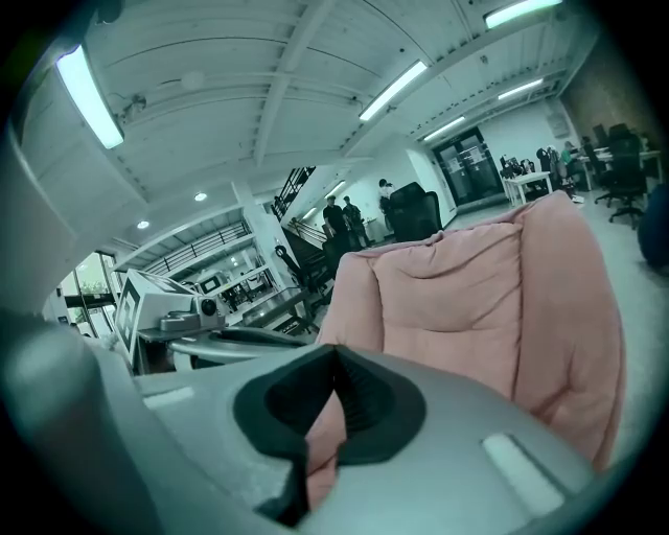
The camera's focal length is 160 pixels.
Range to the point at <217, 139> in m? 1.52
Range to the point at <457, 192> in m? 4.14
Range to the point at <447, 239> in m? 0.32
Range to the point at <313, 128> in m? 2.22
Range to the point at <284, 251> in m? 2.34
